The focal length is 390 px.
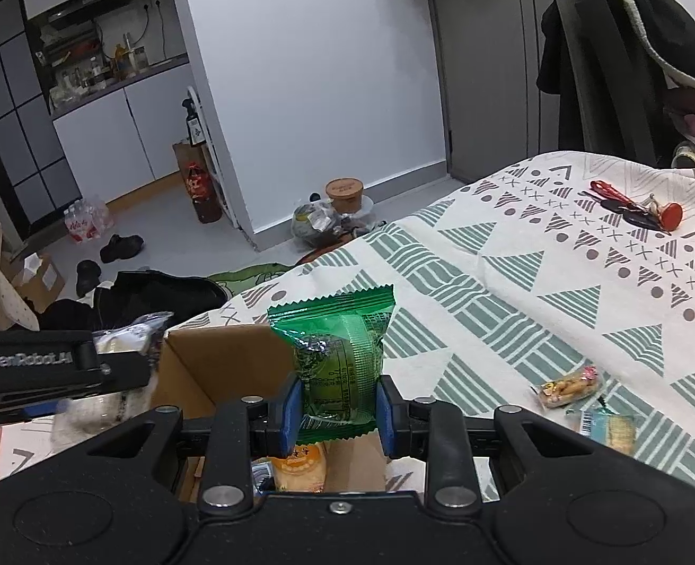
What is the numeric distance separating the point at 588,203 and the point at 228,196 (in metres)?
1.279

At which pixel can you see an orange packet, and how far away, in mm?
[300, 470], 218 mm

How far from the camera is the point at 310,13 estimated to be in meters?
1.078

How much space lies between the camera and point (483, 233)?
453mm

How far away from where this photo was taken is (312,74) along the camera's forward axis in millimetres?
1194

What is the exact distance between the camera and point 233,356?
270 mm

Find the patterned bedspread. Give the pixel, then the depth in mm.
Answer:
[568, 277], 364 mm

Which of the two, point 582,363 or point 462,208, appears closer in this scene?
point 582,363

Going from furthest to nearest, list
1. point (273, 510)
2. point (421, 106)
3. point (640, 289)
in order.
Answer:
point (421, 106) > point (640, 289) > point (273, 510)

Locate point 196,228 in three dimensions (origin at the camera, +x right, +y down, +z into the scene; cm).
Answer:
(-66.2, -23.7, 165.0)

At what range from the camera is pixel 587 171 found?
52.3 centimetres

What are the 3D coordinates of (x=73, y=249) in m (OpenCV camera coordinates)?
(-1.508, -0.185, 1.800)

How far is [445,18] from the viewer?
1232 mm

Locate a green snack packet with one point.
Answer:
(337, 356)

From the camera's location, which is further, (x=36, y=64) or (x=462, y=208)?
(x=36, y=64)

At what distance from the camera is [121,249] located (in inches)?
60.55

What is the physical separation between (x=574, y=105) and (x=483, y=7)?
686mm

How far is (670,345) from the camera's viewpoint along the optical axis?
259 mm

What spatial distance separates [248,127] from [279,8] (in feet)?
1.366

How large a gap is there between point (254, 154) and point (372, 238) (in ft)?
2.981
